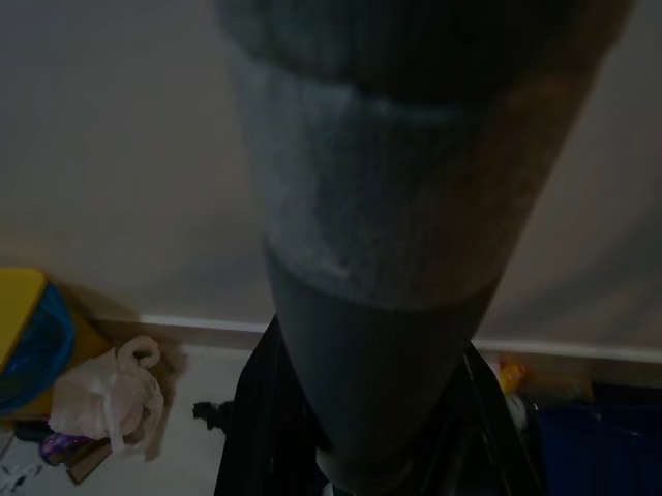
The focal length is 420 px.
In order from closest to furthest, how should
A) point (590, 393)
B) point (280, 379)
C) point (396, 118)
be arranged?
point (396, 118), point (280, 379), point (590, 393)

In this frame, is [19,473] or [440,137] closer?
[440,137]

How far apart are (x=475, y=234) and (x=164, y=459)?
29.53 inches

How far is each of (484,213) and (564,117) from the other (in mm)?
21

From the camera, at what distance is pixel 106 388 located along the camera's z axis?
2.146 feet

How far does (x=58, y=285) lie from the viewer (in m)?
0.70

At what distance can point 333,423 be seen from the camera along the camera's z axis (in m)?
0.07

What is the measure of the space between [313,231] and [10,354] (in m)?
0.70

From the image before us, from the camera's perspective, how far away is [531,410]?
603mm

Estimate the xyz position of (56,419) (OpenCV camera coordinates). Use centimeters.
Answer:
(-41.9, 25.6, 62.9)

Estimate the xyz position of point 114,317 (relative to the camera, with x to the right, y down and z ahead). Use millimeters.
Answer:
(-396, 124, 752)

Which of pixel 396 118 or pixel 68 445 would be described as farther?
pixel 68 445

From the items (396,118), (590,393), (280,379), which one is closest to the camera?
(396,118)

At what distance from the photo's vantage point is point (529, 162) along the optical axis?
0.06 m

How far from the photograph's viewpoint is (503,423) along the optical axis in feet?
0.23

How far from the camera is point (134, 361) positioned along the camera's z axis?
2.375ft

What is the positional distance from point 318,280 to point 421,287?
0.043 ft

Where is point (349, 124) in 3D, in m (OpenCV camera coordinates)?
(0.002, -0.014, 0.047)

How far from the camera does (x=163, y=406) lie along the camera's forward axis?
0.71 m

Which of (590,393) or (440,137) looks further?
(590,393)

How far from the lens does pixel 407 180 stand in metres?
0.05

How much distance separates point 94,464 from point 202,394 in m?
0.19
